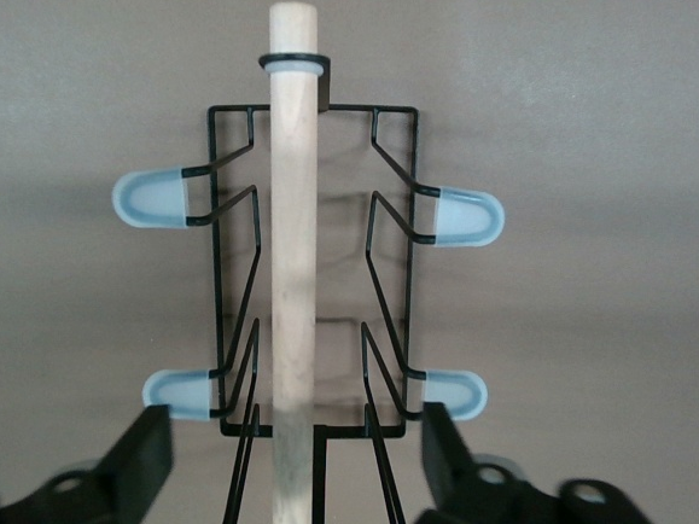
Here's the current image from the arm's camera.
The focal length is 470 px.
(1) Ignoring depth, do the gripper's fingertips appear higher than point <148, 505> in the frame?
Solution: Yes
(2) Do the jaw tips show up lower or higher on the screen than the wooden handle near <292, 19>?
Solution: Lower
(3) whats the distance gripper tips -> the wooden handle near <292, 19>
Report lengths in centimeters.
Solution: About 12.8 centimeters
